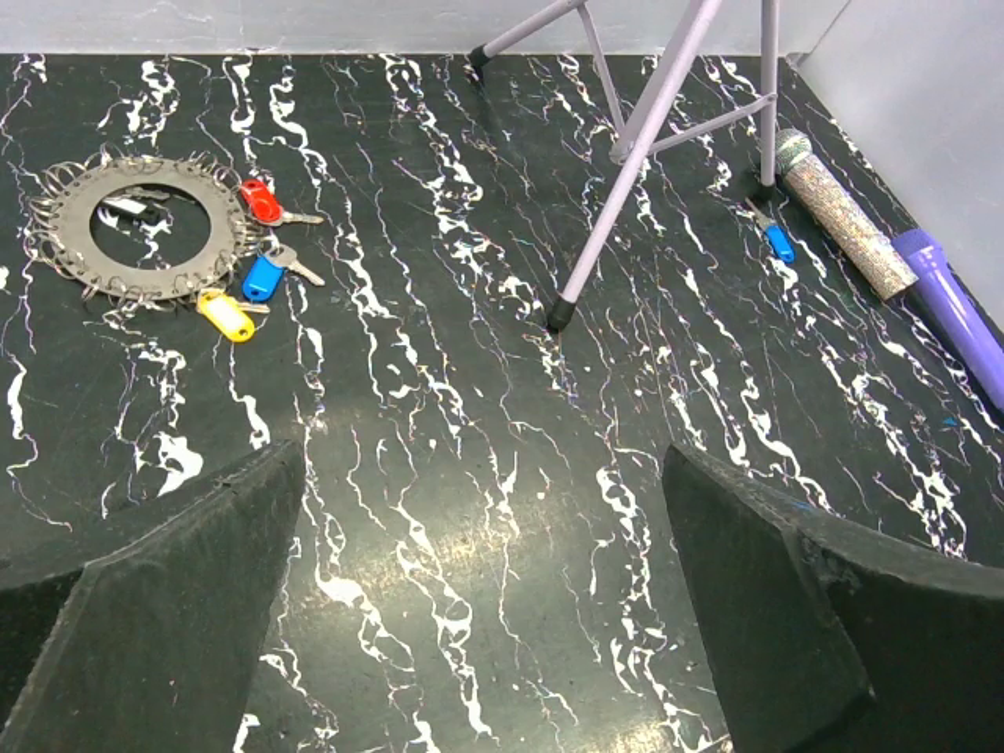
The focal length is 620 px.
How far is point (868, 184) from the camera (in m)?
0.782
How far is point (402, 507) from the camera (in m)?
0.434
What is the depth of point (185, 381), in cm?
43.5
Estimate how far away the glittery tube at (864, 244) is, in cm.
69.1
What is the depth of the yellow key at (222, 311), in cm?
48.4
